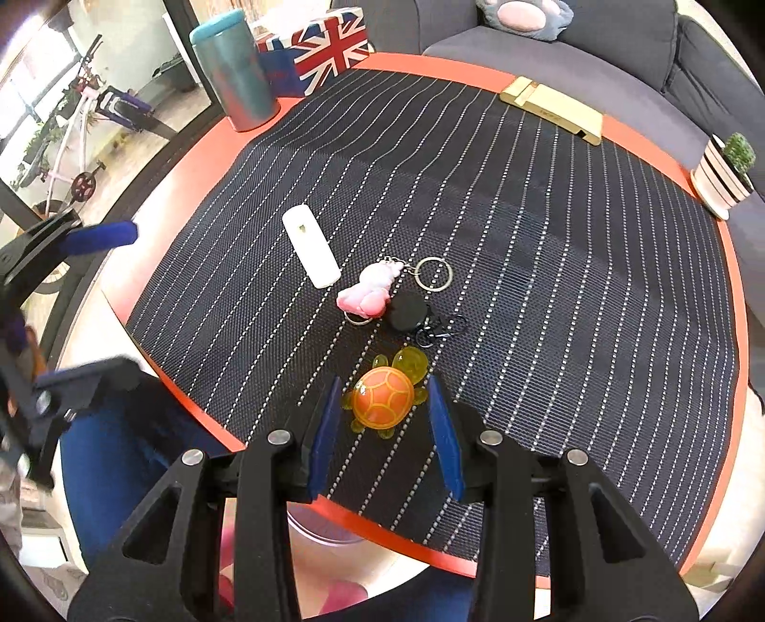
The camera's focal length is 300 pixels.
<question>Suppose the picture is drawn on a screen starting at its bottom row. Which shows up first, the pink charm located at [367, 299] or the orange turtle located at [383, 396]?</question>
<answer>the orange turtle</answer>
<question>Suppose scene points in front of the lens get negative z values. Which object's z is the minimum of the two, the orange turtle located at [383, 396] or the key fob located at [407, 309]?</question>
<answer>the key fob</answer>
